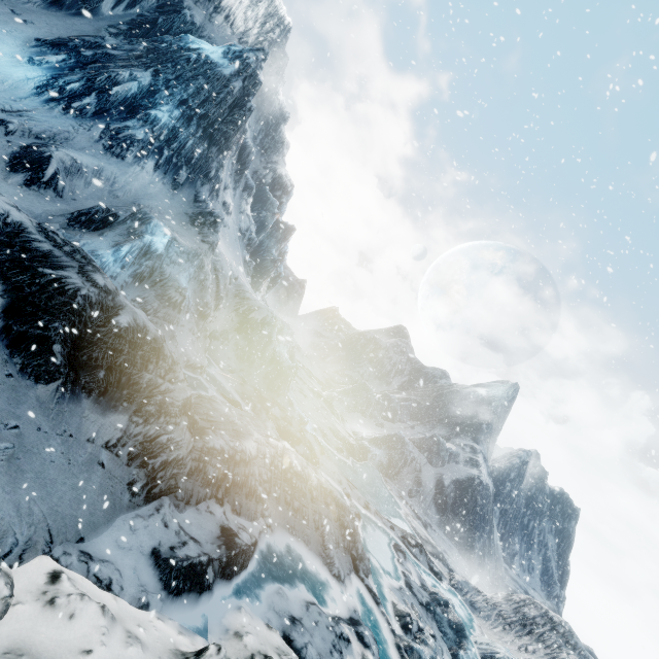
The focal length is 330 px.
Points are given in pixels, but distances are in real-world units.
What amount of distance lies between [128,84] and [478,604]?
155 ft

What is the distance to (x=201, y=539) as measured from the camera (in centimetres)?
894

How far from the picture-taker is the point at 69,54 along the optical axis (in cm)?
2027

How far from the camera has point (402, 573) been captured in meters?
20.6

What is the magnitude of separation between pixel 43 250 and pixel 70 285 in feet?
4.38

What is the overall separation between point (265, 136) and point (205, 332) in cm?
3171

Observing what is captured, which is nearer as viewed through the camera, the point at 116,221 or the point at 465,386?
the point at 116,221

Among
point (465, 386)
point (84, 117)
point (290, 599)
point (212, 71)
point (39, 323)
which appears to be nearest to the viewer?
point (39, 323)

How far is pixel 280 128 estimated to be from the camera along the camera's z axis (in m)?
43.2

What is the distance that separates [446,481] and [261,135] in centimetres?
5649

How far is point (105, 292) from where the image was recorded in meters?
9.52

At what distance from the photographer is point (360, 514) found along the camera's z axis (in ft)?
78.4

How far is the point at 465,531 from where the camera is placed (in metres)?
48.2

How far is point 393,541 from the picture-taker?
25047mm

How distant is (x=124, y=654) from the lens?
5.03 meters

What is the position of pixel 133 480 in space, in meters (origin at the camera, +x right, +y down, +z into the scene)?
(-4.90, 3.77, 8.23)

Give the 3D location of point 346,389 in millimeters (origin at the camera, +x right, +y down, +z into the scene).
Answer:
(3300, 11700, 64000)

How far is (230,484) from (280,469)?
11.8 ft

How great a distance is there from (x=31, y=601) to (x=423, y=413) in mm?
72265

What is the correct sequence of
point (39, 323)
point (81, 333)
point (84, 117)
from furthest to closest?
point (84, 117) > point (81, 333) > point (39, 323)

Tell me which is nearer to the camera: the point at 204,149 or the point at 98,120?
the point at 98,120

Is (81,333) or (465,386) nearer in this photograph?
(81,333)

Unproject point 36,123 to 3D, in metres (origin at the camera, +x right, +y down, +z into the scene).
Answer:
(-15.98, -11.26, 17.97)
